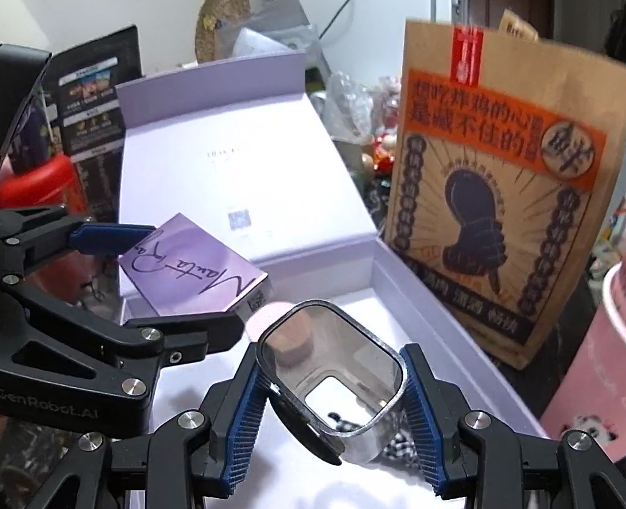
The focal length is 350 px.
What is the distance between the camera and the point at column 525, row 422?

About 6.0 inches.

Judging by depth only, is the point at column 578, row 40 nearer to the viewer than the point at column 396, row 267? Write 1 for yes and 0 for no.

0

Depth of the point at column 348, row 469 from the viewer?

About 7.5 inches.

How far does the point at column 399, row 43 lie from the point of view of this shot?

About 32.0 inches.

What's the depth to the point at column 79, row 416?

About 3.0 inches.

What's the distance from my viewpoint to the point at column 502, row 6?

About 98.7 inches.

